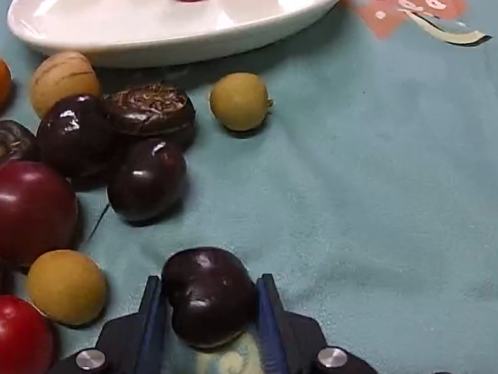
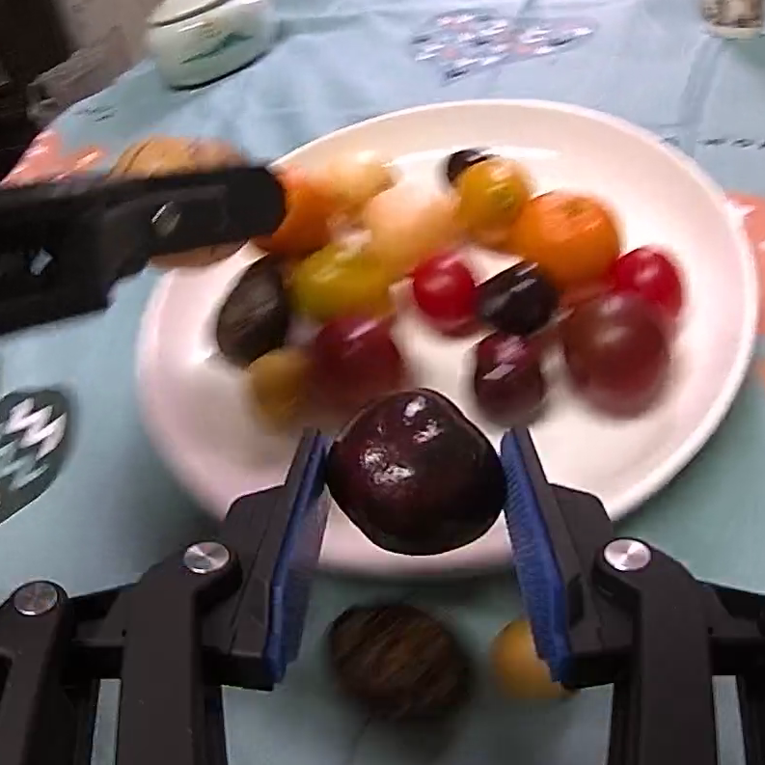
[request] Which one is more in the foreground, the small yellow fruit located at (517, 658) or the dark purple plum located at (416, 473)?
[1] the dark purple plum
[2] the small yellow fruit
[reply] 1
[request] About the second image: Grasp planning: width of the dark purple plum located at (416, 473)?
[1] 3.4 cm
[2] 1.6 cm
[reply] 1
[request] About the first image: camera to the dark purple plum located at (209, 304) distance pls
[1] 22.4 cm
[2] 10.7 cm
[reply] 2
